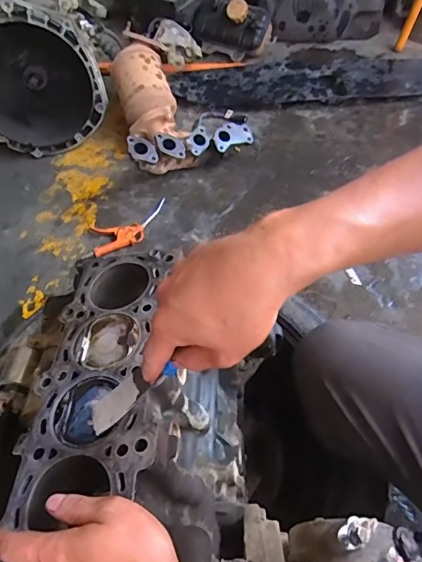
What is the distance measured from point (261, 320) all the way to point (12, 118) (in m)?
1.15

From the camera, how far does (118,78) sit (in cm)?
117.4

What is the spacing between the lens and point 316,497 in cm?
66.3

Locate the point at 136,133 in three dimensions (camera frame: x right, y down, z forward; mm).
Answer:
(-192, -379, 1121)

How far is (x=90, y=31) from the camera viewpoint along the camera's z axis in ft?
3.65

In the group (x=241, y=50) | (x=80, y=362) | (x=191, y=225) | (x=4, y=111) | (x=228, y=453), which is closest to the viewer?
(x=80, y=362)

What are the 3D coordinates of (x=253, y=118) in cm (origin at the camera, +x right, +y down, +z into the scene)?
(12.4, -46.6, 125.5)

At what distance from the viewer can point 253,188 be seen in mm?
1078

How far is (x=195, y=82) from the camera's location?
1316mm

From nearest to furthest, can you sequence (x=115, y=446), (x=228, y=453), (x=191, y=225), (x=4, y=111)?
(x=115, y=446) < (x=228, y=453) < (x=191, y=225) < (x=4, y=111)

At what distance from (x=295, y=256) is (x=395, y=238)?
2.58 inches

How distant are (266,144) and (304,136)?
0.10 metres

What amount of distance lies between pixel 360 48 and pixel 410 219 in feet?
4.58

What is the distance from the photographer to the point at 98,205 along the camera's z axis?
1093 millimetres

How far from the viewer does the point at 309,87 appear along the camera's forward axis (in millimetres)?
1265

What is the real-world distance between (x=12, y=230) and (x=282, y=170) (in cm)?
68.7

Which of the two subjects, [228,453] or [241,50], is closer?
[228,453]

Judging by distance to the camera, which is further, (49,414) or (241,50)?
(241,50)

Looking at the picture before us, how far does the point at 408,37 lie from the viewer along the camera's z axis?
137.2 centimetres

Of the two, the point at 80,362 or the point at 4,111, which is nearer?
the point at 80,362

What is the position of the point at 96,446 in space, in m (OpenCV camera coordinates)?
(-0.104, 0.150, 0.397)

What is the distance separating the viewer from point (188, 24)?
140.8cm

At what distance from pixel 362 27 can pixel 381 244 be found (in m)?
1.46
